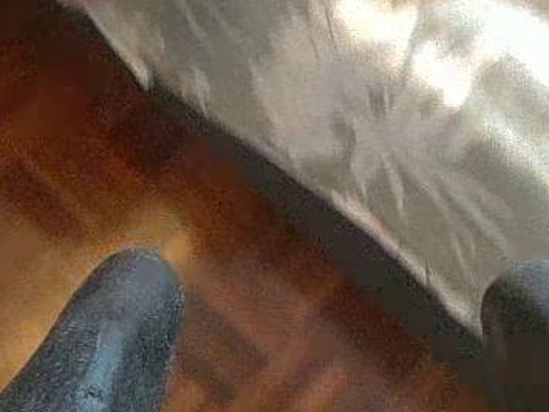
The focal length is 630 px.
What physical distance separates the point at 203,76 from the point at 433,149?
190 mm

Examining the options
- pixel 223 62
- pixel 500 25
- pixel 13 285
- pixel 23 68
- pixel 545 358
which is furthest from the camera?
pixel 23 68

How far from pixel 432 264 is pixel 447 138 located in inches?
4.91

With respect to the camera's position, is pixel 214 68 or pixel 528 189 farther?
pixel 214 68

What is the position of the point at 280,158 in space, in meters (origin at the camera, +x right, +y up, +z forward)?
(0.005, 0.035, 0.483)

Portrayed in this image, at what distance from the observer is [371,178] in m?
0.428

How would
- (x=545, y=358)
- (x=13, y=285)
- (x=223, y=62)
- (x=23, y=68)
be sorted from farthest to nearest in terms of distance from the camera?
(x=23, y=68) > (x=13, y=285) > (x=223, y=62) > (x=545, y=358)

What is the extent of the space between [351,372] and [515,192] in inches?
15.45

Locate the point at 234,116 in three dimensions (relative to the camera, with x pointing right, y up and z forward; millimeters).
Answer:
(-30, 66, 478)

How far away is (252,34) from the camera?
0.398 m

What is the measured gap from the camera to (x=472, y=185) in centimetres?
35.7

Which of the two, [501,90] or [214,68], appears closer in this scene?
[501,90]

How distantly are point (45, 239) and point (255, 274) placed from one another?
25.7cm

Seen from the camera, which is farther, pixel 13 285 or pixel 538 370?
pixel 13 285

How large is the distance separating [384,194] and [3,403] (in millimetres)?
383

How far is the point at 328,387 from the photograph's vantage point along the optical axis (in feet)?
2.209

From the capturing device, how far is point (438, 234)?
414 mm

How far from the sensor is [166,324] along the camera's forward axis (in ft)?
0.286

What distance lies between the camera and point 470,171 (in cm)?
35.1

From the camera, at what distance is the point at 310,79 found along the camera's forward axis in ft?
1.279

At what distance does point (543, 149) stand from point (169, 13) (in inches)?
10.49

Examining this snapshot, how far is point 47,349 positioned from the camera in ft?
0.230

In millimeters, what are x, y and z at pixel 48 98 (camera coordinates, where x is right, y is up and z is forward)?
(-298, 140, 841)
